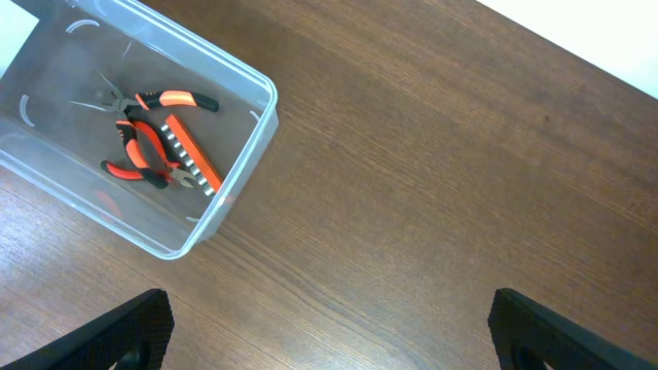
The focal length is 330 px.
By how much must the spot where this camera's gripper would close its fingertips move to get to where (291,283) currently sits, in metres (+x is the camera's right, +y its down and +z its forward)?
(-0.039, 0.079, 0.289)

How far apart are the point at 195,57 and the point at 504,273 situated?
419 mm

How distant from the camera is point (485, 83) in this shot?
406 mm

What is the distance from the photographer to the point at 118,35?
40.4 cm

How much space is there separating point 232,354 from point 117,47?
0.390m

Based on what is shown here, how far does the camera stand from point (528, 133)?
401 mm

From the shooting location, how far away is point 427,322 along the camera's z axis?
382 millimetres

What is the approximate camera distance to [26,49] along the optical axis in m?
0.402

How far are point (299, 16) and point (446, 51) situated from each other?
186mm

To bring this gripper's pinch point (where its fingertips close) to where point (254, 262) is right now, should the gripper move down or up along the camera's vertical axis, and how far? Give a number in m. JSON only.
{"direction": "down", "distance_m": 0.056}

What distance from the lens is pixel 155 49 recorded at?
1.310ft

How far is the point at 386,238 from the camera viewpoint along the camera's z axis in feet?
1.275

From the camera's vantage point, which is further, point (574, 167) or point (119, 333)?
point (574, 167)

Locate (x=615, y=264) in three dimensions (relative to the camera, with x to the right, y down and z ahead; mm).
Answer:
(342, 95, 390)

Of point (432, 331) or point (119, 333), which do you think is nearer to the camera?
point (119, 333)

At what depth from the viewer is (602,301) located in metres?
0.386

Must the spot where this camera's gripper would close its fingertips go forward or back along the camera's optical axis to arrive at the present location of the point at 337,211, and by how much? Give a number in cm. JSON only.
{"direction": "forward", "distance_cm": 29.6}

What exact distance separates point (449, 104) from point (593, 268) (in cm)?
25.7

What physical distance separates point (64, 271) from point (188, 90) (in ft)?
0.837

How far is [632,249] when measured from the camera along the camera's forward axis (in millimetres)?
392

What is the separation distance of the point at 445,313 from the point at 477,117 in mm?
235

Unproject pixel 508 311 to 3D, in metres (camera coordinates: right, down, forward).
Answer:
(0.047, 0.033, 0.084)

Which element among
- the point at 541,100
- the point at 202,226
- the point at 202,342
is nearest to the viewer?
the point at 202,226

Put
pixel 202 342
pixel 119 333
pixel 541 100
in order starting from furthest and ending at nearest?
pixel 541 100 > pixel 202 342 > pixel 119 333

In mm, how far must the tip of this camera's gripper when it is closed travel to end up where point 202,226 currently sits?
223

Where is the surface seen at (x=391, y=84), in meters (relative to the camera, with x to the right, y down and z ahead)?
(0.079, -0.120, 0.404)

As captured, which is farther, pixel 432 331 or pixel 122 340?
pixel 432 331
